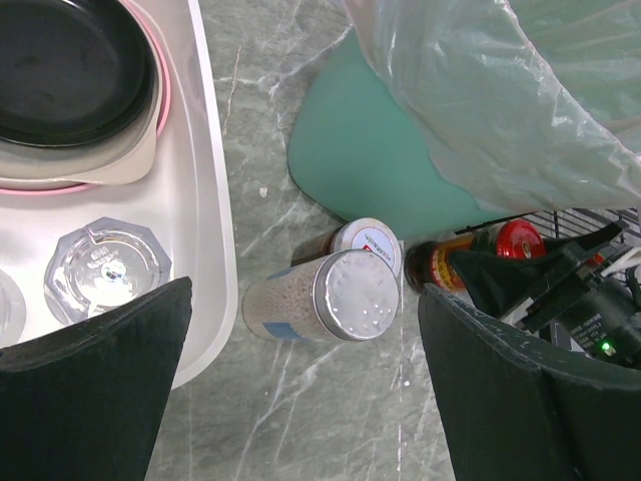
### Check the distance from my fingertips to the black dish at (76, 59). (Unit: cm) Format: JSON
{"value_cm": 28.1}

